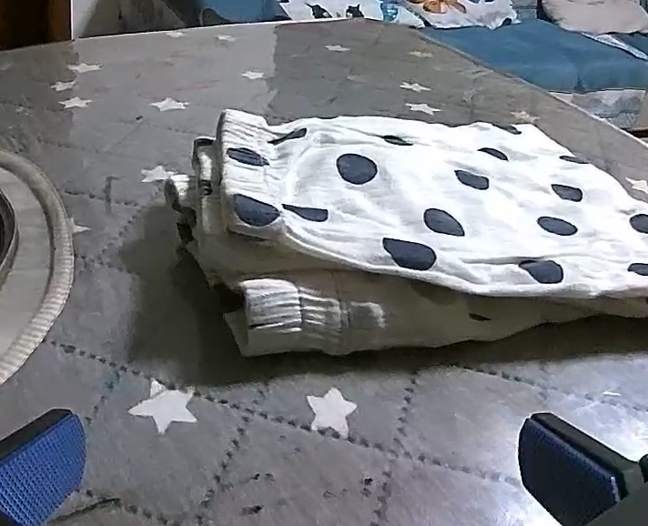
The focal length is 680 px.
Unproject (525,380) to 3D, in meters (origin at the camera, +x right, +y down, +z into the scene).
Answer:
(0.082, 0.048, 0.266)

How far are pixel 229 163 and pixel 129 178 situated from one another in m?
0.11

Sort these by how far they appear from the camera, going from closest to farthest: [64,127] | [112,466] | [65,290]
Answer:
[112,466], [65,290], [64,127]

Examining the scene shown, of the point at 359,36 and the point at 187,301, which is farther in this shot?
the point at 359,36

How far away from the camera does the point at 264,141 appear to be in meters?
0.33

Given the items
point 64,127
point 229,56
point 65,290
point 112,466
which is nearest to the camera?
point 112,466

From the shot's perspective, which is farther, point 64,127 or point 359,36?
point 359,36

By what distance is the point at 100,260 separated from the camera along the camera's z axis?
1.025 feet

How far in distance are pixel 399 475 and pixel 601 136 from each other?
0.41 meters

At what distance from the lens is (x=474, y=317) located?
27.3cm

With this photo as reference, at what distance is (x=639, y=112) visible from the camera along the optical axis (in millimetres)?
2401

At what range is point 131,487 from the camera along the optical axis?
205 mm

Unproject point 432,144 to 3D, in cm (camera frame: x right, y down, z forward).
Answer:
(6.2, -6.7, 37.9)

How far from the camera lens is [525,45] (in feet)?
7.45

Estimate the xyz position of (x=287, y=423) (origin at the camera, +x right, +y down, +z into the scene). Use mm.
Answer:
(-13, 57, 236)

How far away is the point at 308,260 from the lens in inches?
10.19

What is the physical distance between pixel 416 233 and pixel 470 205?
0.149ft

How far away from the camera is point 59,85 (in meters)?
0.52

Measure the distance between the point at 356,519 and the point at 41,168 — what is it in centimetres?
29.4

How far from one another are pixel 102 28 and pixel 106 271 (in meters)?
2.10

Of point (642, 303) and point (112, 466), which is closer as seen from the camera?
point (112, 466)

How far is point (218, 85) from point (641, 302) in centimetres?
37.7

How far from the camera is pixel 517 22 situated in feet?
8.35
